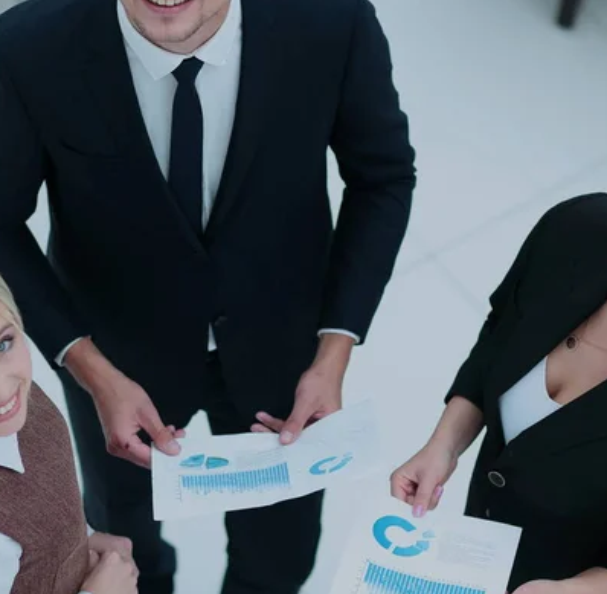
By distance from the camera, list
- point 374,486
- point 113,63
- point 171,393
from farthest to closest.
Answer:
point 374,486 → point 171,393 → point 113,63

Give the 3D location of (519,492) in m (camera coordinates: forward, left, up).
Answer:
(2.68, -0.35, -0.32)

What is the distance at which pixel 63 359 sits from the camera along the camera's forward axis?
2.82m

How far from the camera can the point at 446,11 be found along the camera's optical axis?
4744mm

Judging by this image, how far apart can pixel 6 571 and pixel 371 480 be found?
1.67 m

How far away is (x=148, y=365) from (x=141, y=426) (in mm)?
177

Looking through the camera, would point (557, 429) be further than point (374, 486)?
No

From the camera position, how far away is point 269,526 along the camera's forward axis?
10.7ft

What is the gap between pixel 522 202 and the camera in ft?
14.5

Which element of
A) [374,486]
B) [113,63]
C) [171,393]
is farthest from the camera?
[374,486]

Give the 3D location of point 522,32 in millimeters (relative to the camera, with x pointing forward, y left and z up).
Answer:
(4711, -630, 759)

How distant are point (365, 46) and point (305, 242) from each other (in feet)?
1.29

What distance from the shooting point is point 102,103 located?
256cm

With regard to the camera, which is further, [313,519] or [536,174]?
[536,174]

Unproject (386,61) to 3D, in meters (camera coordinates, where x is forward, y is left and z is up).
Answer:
(2.70, -0.14, 0.39)

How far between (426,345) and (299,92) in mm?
1617

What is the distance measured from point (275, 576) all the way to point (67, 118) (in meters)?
1.20

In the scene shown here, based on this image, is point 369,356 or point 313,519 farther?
point 369,356

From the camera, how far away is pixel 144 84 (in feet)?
8.42

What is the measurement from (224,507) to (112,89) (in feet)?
2.29

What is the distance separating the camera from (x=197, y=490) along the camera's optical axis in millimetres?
2717

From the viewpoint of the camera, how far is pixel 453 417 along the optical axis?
2837 mm

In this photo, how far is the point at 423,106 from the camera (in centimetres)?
456
